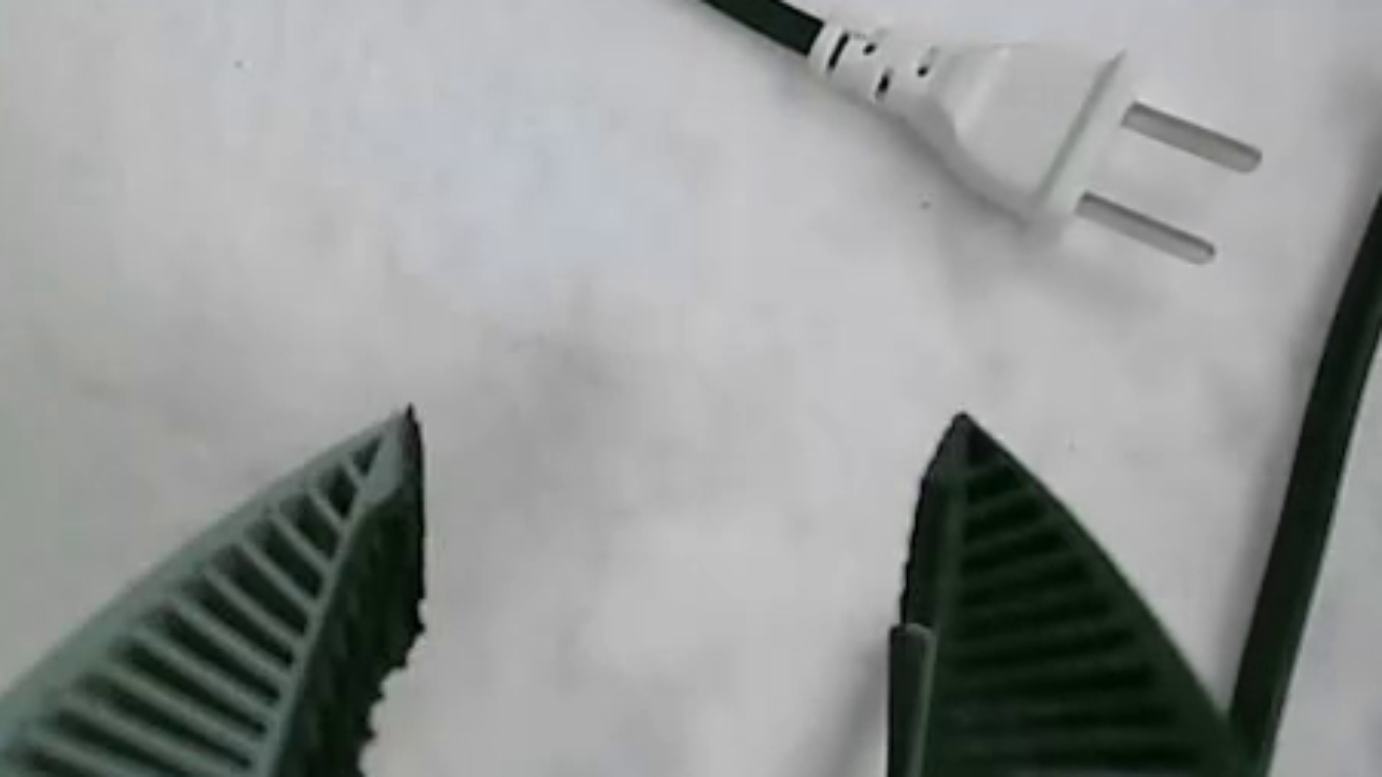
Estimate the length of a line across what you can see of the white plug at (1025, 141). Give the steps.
Real size ≈ 2.1 cm
Endpoints: (1009, 208), (1049, 44)
Apparent size = √((1049 - 1009)² + (208 - 44)²) = 169 px
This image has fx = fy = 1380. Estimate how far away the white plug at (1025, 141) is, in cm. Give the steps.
Depth = focal length · real size / apparent size = 1380 · 2.1 / 169 = 17.1 cm
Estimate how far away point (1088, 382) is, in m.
0.17
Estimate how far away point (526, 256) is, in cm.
18.8
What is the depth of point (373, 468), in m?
0.12
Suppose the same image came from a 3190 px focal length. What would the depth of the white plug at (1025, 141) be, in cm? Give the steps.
Depth = focal length · real size / apparent size = 3190 · 2.1 / 169 = 39.6 cm
